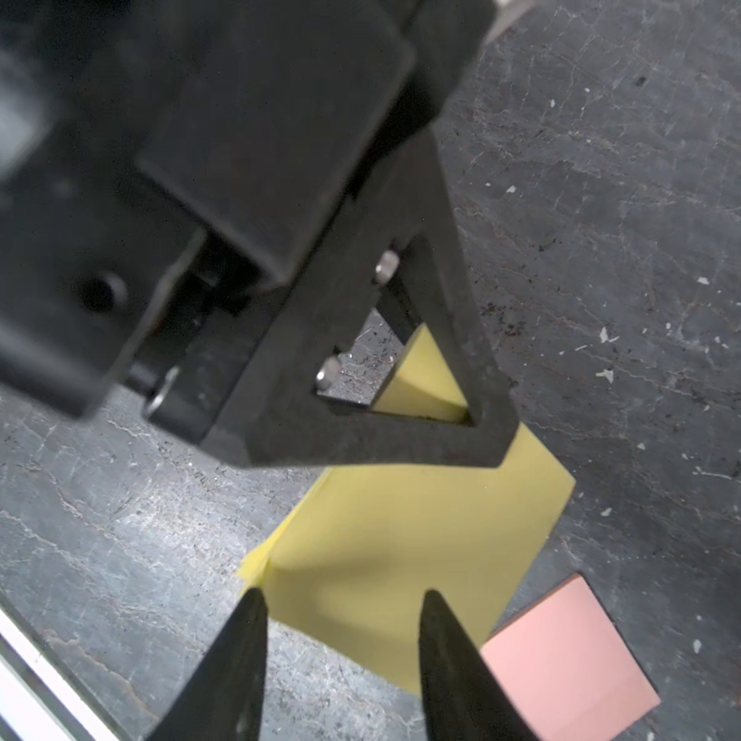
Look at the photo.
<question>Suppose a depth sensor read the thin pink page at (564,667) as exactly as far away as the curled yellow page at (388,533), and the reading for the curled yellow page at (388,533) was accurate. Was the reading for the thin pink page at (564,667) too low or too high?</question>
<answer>Too low.</answer>
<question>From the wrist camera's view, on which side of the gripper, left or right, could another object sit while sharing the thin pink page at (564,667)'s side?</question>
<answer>Right.</answer>
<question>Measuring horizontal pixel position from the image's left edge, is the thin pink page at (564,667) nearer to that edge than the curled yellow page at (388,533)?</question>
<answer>No.</answer>
